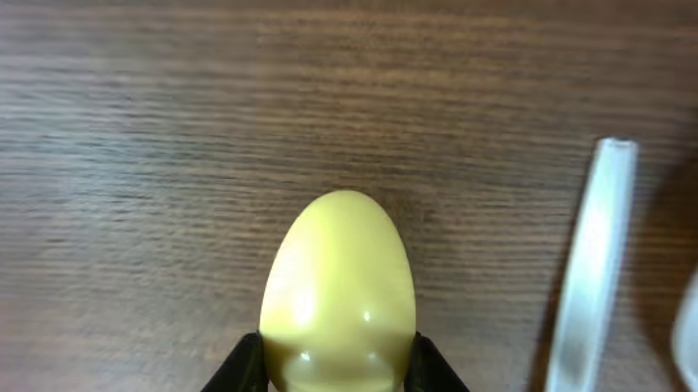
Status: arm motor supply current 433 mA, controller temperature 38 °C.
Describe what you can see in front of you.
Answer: A smooth, pale yellow, egg-shaped object is between the dark tips of my gripper, above a brown wood-grain surface. To the right lies a slim, shiny, silvery or whitish strip that looks like part of a utensil. Part of a white object shows at the right edge.
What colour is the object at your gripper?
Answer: It is pale yellow.
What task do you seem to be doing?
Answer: I seem to be grasping or carrying a smooth, rounded object over a wooden surface, though the goal of the task isn't clear.
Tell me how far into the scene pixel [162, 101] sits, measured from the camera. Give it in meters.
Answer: Maybe 0.107 meters.
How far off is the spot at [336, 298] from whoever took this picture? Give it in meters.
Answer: Maybe 0.087 meters.
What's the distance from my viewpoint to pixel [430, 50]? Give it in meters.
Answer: 0.104 meters, roughly.
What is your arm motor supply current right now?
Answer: 433 mA
